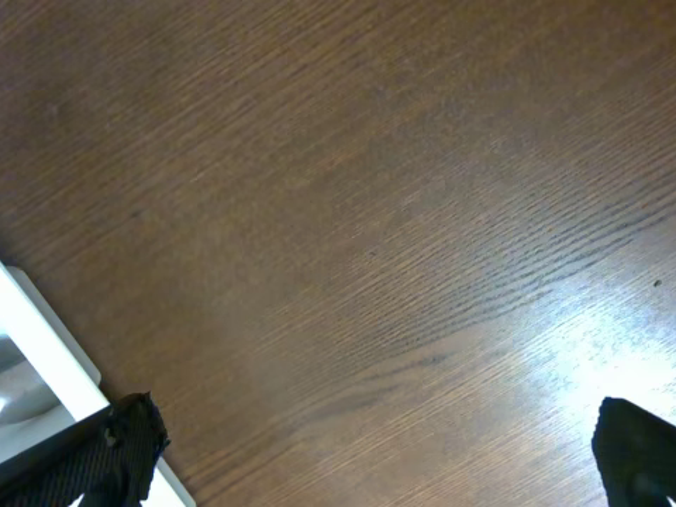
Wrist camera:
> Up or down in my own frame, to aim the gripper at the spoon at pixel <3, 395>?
down
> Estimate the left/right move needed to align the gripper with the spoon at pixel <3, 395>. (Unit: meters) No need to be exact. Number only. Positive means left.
+0.20
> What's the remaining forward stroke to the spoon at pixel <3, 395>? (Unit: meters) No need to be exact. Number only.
0.12
